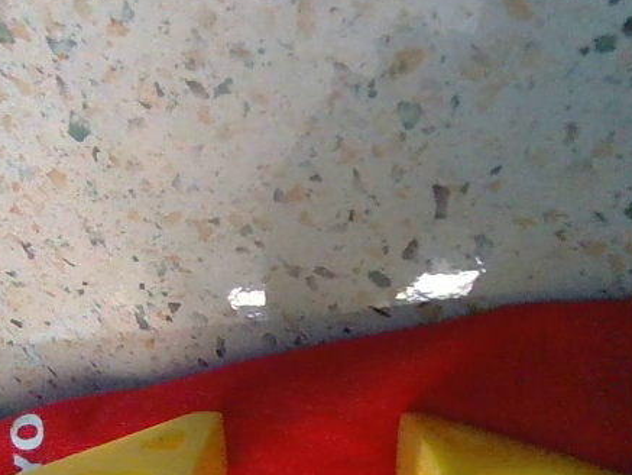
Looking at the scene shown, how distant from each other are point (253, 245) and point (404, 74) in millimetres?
35

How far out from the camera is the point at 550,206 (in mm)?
67

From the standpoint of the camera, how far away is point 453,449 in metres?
0.075

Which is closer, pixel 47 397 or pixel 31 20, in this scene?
pixel 31 20

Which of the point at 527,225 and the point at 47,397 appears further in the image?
the point at 47,397

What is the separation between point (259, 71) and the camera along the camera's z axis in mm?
71

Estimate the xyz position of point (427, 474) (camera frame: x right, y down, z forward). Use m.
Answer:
(0.014, 0.030, 0.073)

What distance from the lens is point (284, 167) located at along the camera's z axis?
77 mm

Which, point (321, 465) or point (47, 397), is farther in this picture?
point (47, 397)

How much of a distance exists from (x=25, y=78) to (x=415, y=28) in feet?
0.194

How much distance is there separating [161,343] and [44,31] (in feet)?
0.185

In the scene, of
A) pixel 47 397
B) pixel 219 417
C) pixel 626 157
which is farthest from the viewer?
pixel 47 397

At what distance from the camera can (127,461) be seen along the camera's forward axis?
2.85 inches

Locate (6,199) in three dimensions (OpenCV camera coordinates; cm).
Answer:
(-5.5, -0.7, 9.9)

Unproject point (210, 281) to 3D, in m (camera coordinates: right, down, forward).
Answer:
(-0.017, 0.007, 0.092)

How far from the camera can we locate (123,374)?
0.374 feet

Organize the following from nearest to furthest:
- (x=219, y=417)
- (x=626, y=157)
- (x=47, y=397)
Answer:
(x=626, y=157)
(x=219, y=417)
(x=47, y=397)

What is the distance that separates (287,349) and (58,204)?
0.046 m

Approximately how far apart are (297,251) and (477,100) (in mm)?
33

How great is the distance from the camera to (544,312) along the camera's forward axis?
7.2cm

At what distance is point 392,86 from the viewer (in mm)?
66

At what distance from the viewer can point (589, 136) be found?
62 mm

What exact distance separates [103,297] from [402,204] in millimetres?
61
